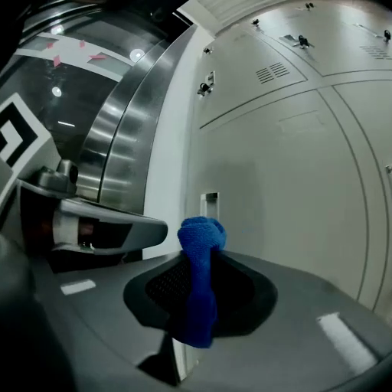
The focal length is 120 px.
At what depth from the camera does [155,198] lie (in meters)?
0.242

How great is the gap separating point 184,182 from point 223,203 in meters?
0.131

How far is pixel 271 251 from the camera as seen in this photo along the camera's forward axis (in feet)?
0.397

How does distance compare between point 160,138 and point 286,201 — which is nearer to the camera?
point 286,201

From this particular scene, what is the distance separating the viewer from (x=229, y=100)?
21.4 centimetres

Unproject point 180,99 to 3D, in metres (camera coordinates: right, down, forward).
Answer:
(-0.056, -0.327, 0.323)

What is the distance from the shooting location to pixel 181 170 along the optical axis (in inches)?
11.82

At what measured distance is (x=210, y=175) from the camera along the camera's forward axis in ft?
0.724

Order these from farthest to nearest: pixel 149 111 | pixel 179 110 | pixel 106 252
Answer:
pixel 179 110
pixel 149 111
pixel 106 252

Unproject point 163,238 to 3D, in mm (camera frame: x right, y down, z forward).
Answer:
(-36, 46, 120)

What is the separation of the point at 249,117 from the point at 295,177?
138mm

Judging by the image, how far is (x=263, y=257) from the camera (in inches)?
4.98

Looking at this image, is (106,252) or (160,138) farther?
(160,138)

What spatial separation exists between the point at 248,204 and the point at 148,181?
19.7 cm

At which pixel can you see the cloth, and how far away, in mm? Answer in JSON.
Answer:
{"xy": [199, 269], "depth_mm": 87}

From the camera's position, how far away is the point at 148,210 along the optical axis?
22.6 cm

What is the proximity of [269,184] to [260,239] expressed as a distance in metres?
0.076

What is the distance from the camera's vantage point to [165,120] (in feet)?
0.916
